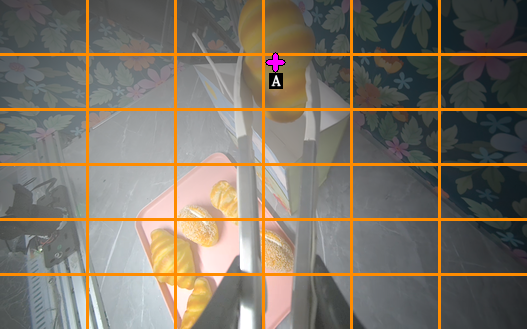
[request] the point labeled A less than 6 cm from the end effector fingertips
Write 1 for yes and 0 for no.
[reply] 0
